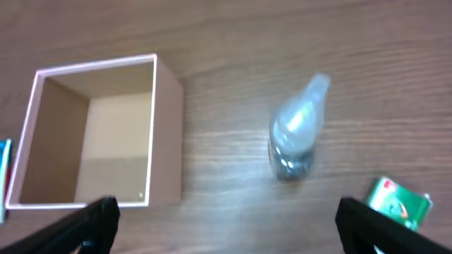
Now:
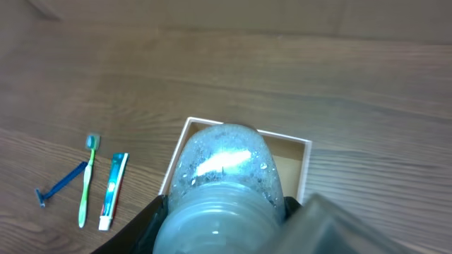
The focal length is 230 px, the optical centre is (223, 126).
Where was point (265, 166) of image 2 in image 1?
moved
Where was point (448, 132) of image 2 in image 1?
[309, 22]
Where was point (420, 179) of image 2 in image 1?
[291, 71]
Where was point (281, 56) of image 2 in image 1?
out of view
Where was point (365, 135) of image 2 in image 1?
[240, 47]
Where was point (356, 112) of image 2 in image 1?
[229, 28]
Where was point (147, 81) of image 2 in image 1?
[22, 58]
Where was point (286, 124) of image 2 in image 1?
[167, 58]
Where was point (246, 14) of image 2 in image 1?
out of view
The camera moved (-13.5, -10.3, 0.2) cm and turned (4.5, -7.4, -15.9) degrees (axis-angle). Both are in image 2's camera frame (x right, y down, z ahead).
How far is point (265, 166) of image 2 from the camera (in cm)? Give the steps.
Match in image 1: it moved, so can't triangulate
Estimated depth ≈ 10.2 cm
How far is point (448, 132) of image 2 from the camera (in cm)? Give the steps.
Match in image 1: (309, 22)
Lens distortion: small
Corrected for the turn = (309, 22) rotated by (-4.5, 7.4, 15.9) degrees = (366, 69)
Parallax in x = 366 − 448 = -82 px
Pixels from centre = 366 − 223 = 143 px
Depth = (focal length × move right − pixels from centre × move ahead) ÷ parallax = (230 × (-13.5) − 143 × 0.2) ÷ (-82) = (-3105 − 28.6) ÷ (-82) = -3133.6 ÷ (-82) = 38.2 cm
